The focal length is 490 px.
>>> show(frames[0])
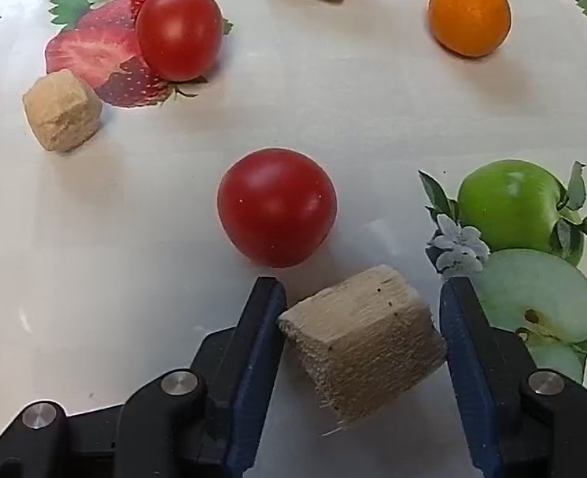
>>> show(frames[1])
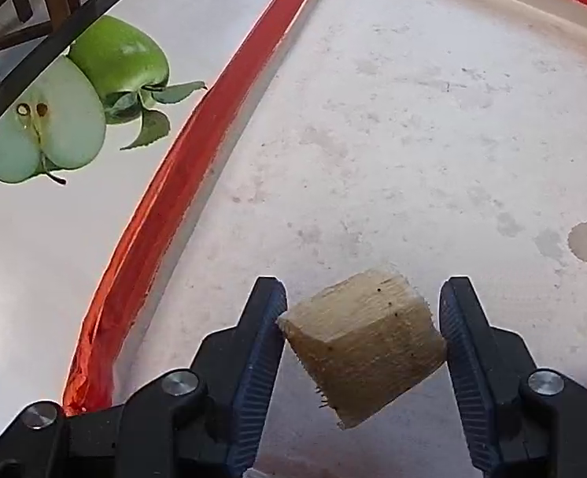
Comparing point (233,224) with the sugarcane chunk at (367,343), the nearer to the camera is the sugarcane chunk at (367,343).
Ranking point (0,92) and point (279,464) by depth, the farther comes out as point (0,92).
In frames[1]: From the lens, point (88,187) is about 17cm away.
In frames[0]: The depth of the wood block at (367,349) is 11cm.
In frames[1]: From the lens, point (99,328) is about 12cm away.
